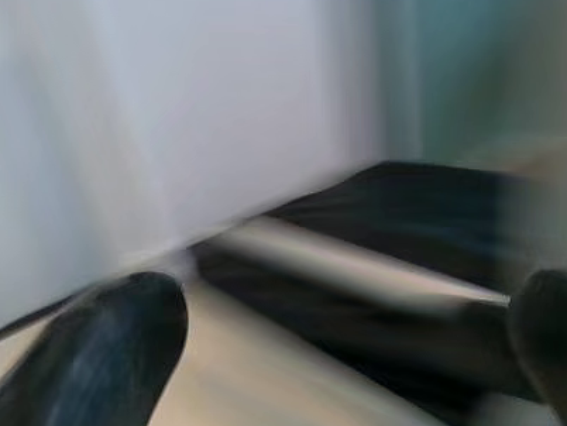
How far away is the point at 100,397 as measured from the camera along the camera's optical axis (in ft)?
0.223

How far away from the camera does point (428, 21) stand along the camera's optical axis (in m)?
0.928

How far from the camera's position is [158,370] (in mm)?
85

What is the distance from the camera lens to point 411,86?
92.9 centimetres

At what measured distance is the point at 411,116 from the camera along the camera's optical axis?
3.097 feet

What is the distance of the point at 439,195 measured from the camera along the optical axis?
83.0cm

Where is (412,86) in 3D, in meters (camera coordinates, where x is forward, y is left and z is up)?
(0.931, -0.210, 0.202)

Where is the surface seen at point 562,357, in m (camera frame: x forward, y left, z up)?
(0.083, -0.042, -0.022)

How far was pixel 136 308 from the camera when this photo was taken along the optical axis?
0.082m

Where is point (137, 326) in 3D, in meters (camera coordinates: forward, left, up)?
(0.080, 0.020, -0.016)

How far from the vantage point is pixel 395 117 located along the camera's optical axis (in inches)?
35.98

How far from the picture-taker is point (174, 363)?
94 millimetres
